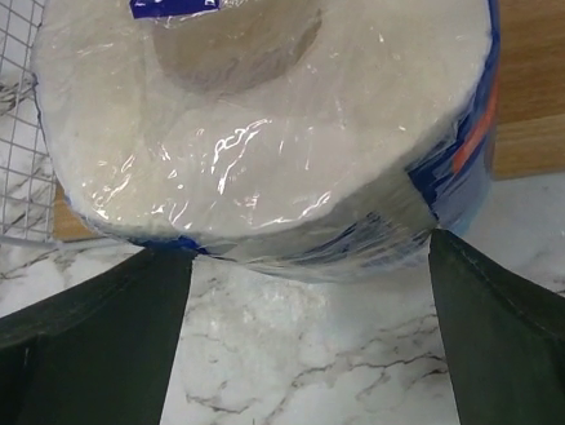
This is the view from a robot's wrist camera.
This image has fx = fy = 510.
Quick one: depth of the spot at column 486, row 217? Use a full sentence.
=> The camera sees the spot at column 486, row 217 at a depth of 19.2 centimetres.
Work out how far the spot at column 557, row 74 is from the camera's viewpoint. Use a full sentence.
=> Relative to the camera, the spot at column 557, row 74 sits at a depth of 17.9 centimetres.
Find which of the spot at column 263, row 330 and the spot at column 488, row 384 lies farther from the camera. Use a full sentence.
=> As for the spot at column 263, row 330 and the spot at column 488, row 384, the farther away is the spot at column 263, row 330.
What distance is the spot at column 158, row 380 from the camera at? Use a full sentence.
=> Measured from the camera, the spot at column 158, row 380 is 12.7 centimetres away.
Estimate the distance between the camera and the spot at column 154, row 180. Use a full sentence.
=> The picture puts the spot at column 154, row 180 at a depth of 10.1 centimetres.
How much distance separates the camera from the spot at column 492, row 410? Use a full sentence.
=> The z-distance from the camera to the spot at column 492, row 410 is 9.4 centimetres.
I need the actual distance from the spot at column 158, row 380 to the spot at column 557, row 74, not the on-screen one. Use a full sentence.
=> From the spot at column 158, row 380 to the spot at column 557, row 74 it is 17.0 centimetres.
